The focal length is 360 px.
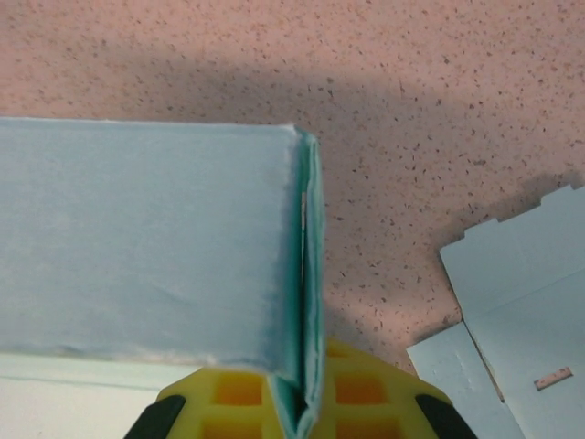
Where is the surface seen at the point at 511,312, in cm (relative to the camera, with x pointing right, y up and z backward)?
(11.9, -4.9, -19.3)

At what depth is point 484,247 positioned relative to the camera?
0.192 meters

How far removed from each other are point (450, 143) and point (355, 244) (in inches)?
3.47

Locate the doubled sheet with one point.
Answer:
(306,274)

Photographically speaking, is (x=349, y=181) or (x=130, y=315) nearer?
(x=130, y=315)

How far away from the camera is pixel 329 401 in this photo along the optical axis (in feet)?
0.214

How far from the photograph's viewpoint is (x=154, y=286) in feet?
0.214

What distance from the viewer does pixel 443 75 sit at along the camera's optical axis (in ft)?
0.766

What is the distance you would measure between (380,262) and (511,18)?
19.2 cm

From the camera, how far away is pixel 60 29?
0.268 m

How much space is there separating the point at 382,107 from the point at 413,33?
0.062 m

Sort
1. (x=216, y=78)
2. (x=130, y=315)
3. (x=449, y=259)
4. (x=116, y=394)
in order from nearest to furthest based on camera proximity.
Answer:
(x=130, y=315) < (x=116, y=394) < (x=449, y=259) < (x=216, y=78)

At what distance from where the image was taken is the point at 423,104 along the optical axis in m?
0.229

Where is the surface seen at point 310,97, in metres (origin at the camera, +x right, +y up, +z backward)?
(0.011, 0.083, -0.237)

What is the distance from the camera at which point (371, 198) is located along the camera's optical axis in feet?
0.709

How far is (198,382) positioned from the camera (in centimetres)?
6.7

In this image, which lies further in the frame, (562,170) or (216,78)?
(216,78)

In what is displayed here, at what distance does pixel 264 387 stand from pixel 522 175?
21.1 centimetres
